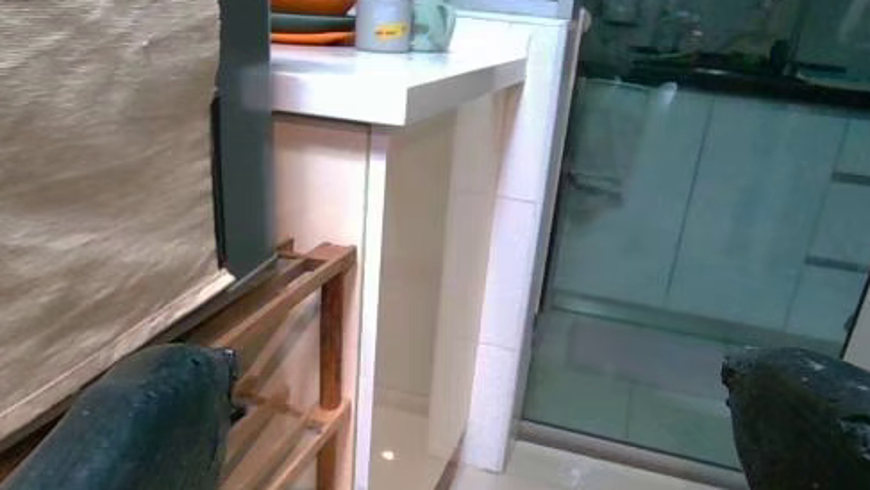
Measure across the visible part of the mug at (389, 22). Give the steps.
Real size ≈ 7.5 cm
Endpoints: (356, 22), (411, 22)
Apparent size = 411 − 356 = 55 px
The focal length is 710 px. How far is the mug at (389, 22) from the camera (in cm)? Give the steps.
Distance from the camera = focal length × real size ÷ apparent size = 710 × 7.5 ÷ 55 = 96.8 cm
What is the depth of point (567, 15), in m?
1.022
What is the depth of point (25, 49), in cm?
32.0
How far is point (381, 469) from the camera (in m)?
0.857
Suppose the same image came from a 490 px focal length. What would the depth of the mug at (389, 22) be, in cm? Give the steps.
Distance from the camera = focal length × real size ÷ apparent size = 490 × 7.5 ÷ 55 = 66.8 cm
